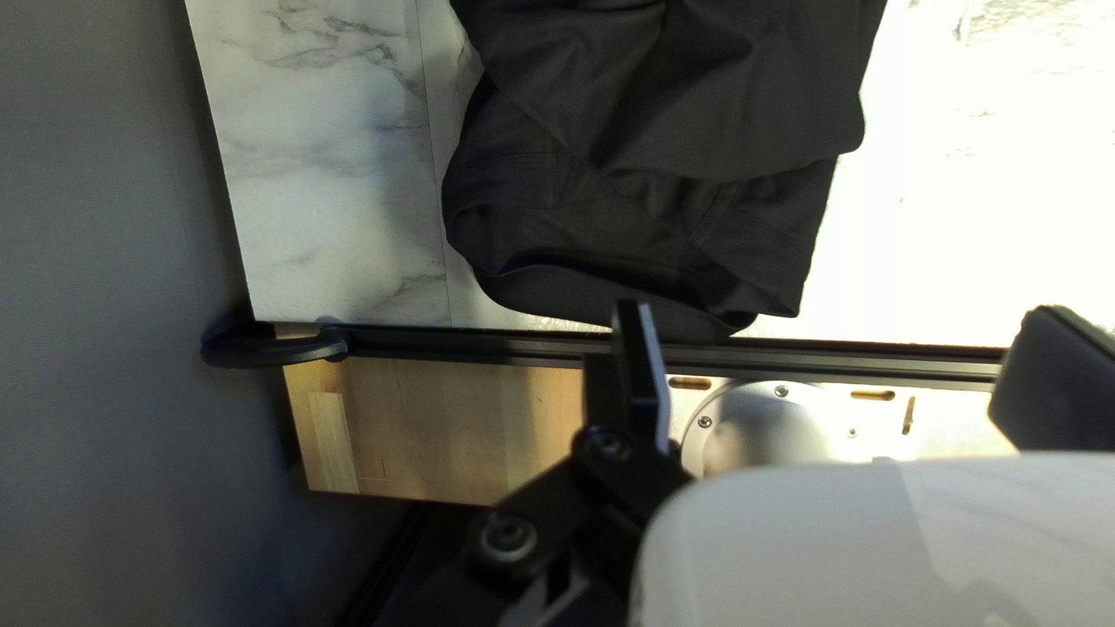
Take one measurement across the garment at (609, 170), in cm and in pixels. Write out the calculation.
Real size ≈ 21.5 cm
Opposite edges: (448, 170), (833, 170)
Size in pixels = 833 - 448 = 385 px
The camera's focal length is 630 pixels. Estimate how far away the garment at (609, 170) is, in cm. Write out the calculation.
Depth = focal length × real size / size in pixels = 630 × 21.5 / 385 = 35.2 cm
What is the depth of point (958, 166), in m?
0.36
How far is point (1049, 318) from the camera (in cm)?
13.0
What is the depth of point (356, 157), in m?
0.42
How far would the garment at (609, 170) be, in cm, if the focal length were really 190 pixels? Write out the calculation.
Depth = focal length × real size / size in pixels = 190 × 21.5 / 385 = 10.6 cm
